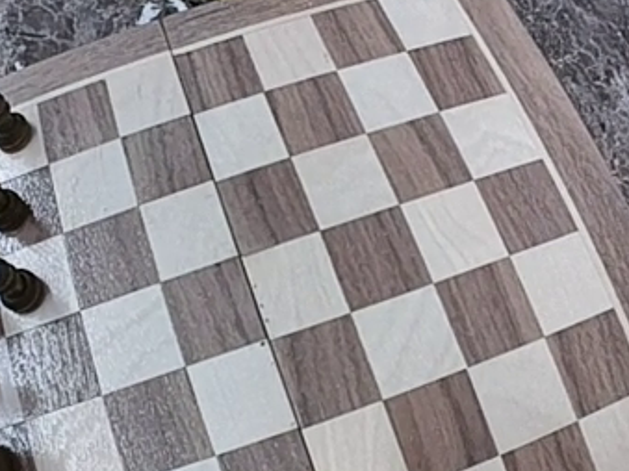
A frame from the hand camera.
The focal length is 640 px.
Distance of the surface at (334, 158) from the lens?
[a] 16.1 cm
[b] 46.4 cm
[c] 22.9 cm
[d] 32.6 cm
c
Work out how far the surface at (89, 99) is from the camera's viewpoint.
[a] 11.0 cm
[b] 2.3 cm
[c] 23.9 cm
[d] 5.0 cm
c
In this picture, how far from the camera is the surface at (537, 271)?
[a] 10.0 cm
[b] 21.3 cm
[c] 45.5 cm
b
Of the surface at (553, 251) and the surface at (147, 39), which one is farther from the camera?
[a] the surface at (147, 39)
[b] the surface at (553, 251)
a
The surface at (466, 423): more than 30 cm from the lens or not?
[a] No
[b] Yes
a
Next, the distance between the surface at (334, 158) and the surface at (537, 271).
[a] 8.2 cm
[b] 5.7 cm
a
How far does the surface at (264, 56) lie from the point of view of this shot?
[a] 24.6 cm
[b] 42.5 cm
a
